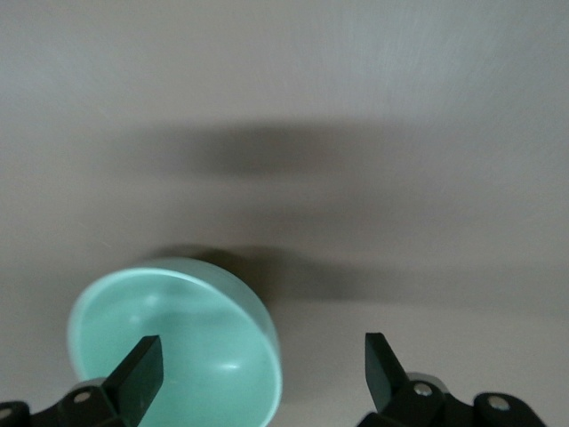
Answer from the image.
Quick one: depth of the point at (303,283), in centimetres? 24.1 cm
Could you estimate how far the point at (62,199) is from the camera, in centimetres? 25.1 cm
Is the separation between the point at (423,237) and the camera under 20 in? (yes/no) Yes
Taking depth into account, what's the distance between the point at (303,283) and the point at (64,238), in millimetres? 185 mm
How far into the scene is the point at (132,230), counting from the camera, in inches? 9.8 in
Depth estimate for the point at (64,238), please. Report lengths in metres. 0.260 m
